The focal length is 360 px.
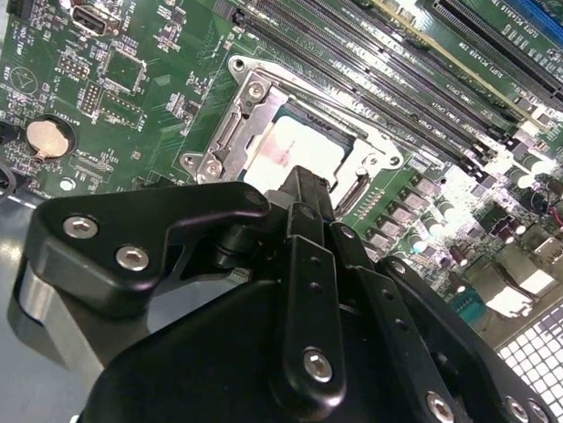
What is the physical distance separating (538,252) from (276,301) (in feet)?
0.655

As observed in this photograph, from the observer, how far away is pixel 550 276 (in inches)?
8.05

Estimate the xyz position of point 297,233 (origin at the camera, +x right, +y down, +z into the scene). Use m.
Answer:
(0.005, 0.006, 0.107)

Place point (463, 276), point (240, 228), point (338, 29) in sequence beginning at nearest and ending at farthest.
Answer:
1. point (240, 228)
2. point (338, 29)
3. point (463, 276)

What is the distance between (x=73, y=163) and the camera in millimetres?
193

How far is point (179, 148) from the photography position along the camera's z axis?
0.625 ft

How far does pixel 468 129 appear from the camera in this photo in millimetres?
184

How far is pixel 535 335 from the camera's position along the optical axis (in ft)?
0.676

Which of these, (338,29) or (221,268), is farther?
(338,29)

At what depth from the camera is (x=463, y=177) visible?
0.202 meters

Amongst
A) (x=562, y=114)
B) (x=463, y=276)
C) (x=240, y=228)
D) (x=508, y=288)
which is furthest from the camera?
(x=463, y=276)

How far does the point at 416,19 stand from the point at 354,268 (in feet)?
0.405

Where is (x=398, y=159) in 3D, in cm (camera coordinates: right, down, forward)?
(6.3, -2.8, 19.6)

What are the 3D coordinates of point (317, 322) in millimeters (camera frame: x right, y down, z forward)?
(7, 22, 72)

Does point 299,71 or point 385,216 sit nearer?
point 299,71

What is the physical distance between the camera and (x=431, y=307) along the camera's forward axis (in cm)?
10.4

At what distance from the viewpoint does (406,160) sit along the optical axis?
19.6 cm

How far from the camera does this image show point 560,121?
0.187 metres

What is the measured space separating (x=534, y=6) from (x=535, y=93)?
0.136 feet

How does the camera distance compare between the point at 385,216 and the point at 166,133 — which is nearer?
the point at 166,133

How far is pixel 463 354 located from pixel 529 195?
155 mm

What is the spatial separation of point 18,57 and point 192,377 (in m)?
0.182

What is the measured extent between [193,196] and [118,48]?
0.112m
